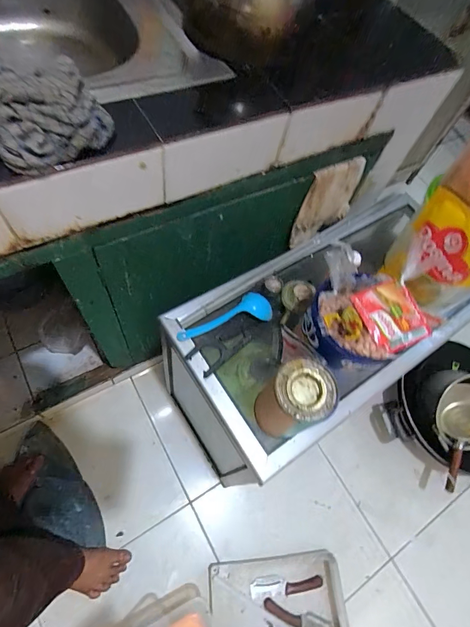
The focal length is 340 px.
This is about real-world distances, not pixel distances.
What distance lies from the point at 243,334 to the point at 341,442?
686 millimetres

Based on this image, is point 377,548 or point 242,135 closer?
point 242,135

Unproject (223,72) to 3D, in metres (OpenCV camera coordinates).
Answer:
(-0.016, -0.349, 0.500)

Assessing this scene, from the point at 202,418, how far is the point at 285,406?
0.63 metres

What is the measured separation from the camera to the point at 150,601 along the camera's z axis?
0.85 meters

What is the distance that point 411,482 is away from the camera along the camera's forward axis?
1076 mm

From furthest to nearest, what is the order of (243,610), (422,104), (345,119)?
1. (243,610)
2. (422,104)
3. (345,119)

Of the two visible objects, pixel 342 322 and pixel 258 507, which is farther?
pixel 258 507

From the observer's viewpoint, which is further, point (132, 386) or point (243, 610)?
point (132, 386)

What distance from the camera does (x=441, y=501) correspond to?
1.06 m

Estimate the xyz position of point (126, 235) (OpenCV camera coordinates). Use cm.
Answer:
(-16.7, -12.1, 53.3)

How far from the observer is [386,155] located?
76.7 centimetres

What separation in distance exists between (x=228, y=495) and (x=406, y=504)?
1.764 ft

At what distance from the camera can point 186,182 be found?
50.8 centimetres

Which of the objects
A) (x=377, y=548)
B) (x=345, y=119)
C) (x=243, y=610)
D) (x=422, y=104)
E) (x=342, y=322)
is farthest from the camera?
(x=377, y=548)

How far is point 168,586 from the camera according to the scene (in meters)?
0.87

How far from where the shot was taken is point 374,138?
666mm

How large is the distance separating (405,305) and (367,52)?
0.39 metres

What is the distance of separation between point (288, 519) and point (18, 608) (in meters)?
0.66

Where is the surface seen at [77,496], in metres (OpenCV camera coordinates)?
(-0.429, 0.499, 0.938)

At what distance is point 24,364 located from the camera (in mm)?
1023

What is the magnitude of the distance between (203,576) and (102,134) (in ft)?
3.31

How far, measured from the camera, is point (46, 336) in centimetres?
100.3
